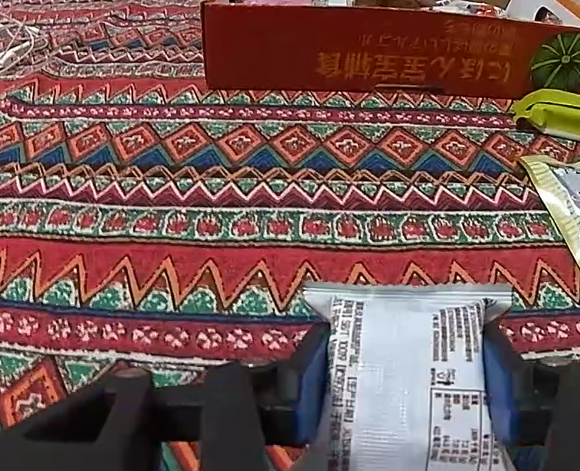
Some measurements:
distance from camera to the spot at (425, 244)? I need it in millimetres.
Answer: Approximately 291 mm.
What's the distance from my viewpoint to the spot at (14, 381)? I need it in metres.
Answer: Approximately 0.220 m.
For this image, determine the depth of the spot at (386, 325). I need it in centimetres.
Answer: Approximately 14.7 cm.
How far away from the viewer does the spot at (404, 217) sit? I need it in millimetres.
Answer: Approximately 309 mm.
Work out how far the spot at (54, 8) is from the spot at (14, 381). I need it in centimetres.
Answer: Approximately 55.7 cm.
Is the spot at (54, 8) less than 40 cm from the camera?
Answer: No.
